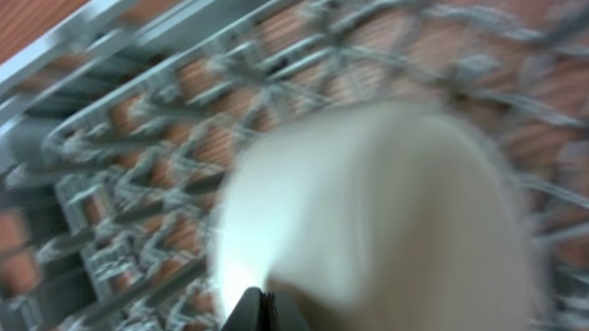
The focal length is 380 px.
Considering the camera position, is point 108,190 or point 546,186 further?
point 108,190

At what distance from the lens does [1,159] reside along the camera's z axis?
0.906 feet

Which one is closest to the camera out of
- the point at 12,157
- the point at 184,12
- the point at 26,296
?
the point at 184,12

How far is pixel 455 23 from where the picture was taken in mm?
239

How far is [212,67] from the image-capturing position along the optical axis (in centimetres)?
27.7

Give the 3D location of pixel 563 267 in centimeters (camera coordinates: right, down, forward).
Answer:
(15.5, 5.9, 22.9)

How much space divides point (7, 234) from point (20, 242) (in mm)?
11

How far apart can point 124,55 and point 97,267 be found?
0.596 ft

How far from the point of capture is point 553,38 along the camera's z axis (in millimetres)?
227

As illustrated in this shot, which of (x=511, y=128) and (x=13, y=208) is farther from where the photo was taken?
(x=13, y=208)

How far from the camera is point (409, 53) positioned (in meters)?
0.25

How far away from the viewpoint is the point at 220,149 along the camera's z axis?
28.6 cm

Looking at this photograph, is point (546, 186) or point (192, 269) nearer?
point (546, 186)

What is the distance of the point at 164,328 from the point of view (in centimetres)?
30.7

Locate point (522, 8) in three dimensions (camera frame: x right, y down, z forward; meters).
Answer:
(0.133, -0.091, 0.231)

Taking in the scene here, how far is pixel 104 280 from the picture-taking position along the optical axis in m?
0.31

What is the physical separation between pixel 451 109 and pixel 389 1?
0.08 meters

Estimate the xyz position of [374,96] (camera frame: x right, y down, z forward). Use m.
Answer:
(0.052, -0.045, 0.254)

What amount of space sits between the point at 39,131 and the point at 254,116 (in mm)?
186

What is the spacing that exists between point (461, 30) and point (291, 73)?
0.11 meters

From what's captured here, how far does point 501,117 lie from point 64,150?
331mm

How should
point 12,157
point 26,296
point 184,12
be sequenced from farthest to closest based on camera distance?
1. point 12,157
2. point 26,296
3. point 184,12

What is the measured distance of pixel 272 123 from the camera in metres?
0.27
